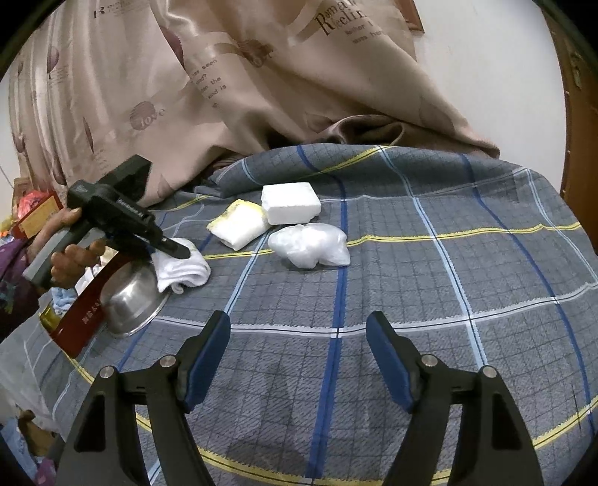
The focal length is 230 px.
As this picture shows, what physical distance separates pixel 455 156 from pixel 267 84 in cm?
36.6

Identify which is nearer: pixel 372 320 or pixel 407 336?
pixel 372 320

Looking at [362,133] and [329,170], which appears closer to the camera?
[329,170]

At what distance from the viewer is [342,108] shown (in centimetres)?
37.6

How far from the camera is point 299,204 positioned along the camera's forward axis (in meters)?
0.289

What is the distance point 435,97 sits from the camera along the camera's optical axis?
216mm

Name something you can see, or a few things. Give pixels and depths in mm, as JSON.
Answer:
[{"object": "grey plaid sheet", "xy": [448, 280], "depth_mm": 168}, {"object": "beige printed curtain", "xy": [243, 75], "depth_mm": 279}, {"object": "bowl", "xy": [130, 299], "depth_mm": 216}, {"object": "white foam block", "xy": [289, 202], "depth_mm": 291}, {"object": "white cloth", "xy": [183, 271], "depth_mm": 241}, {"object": "yellow-edged white sponge", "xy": [239, 224], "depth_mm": 303}]

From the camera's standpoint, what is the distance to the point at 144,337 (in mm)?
200

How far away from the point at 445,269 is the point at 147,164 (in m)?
0.370

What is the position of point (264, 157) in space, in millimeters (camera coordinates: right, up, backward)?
(-56, 163, -360)

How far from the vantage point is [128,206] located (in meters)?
0.196

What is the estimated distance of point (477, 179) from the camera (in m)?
0.241

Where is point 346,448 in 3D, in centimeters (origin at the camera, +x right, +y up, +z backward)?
(2.7, -10.8, -9.2)

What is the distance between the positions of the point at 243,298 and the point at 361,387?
0.141 metres

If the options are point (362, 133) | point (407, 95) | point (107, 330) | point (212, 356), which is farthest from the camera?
point (362, 133)

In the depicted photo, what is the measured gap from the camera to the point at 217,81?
0.256 m

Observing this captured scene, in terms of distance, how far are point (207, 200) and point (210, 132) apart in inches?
6.16

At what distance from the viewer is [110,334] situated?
214 millimetres
